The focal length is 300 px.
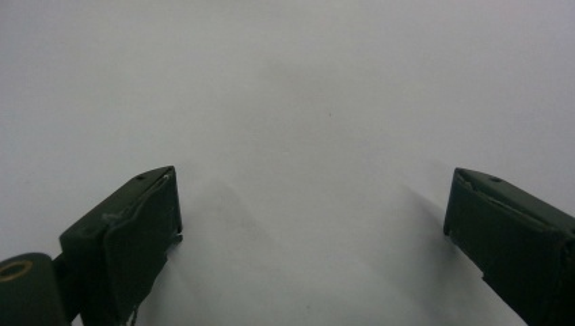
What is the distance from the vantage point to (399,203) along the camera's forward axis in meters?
0.107

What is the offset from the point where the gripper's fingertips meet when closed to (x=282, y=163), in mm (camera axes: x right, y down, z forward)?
(-10, -6, 0)

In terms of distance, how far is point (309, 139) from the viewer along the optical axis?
0.118m

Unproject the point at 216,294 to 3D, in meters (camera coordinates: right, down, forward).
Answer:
(-0.022, 0.041, 0.092)

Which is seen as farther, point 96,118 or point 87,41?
point 87,41

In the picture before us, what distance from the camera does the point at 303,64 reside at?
0.136 meters

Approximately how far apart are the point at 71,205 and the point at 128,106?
0.146 ft

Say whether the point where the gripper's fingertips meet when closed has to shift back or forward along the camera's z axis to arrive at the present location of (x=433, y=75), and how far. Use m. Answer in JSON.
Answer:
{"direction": "forward", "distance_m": 0.023}

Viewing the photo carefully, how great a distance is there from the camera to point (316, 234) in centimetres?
10.1

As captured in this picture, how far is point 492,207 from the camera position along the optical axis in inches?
2.65

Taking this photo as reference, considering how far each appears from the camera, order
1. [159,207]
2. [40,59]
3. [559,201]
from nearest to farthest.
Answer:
[159,207] → [559,201] → [40,59]

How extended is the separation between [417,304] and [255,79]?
4.16 inches

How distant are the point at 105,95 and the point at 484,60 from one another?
0.574ft

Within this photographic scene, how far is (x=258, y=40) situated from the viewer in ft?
0.467

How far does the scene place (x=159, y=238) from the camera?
0.076 metres

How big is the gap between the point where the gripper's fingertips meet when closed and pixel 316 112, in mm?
30

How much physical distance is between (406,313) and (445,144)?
0.217ft

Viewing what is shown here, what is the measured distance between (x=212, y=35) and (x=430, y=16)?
11.4 cm

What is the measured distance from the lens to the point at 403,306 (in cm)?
9.2

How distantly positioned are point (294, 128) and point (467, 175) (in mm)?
64

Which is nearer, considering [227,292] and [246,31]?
[227,292]

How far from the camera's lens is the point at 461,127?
0.402 ft

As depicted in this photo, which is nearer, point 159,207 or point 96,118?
point 159,207

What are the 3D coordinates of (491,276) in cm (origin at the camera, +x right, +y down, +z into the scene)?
(4.9, 2.7, 7.0)

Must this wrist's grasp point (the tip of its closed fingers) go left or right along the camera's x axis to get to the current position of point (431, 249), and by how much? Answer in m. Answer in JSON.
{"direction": "right", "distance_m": 0.041}

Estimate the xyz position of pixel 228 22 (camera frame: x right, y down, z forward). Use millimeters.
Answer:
(-29, -71, 148)

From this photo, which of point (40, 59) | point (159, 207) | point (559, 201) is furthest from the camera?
point (40, 59)
